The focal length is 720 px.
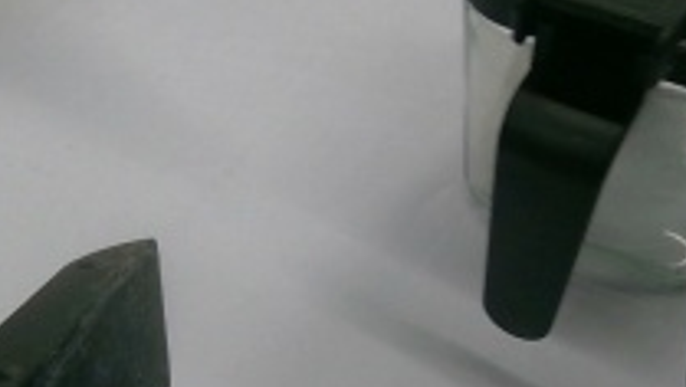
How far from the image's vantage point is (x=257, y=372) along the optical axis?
172 millimetres

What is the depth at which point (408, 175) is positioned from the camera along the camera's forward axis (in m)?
0.20

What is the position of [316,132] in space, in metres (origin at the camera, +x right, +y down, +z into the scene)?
(-0.007, -0.018, 0.215)

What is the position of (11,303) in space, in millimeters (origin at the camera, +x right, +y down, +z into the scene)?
(-90, 30, 195)

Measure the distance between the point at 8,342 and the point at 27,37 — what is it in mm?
218

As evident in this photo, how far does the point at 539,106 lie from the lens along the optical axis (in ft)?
0.36

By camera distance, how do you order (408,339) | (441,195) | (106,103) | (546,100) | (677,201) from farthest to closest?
(106,103) → (441,195) → (408,339) → (677,201) → (546,100)

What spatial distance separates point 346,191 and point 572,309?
0.227ft

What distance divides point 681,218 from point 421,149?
0.251 ft

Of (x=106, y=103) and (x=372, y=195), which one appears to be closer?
(x=372, y=195)

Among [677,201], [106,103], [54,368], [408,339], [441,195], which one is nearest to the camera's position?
[54,368]

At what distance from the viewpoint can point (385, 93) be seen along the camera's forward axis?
22.0 centimetres

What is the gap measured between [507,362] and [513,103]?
0.246 ft

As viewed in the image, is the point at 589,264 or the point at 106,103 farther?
the point at 106,103

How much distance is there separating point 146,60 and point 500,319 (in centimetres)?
15.8

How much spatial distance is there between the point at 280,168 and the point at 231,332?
52 mm

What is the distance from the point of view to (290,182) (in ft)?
0.68

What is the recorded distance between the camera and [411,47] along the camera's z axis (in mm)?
231

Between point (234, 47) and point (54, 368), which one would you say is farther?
point (234, 47)

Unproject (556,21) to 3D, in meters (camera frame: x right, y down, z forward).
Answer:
(0.032, -0.025, 0.106)

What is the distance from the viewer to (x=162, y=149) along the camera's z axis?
221 mm

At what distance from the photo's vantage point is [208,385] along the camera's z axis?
17.2 centimetres

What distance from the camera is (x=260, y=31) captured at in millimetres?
246
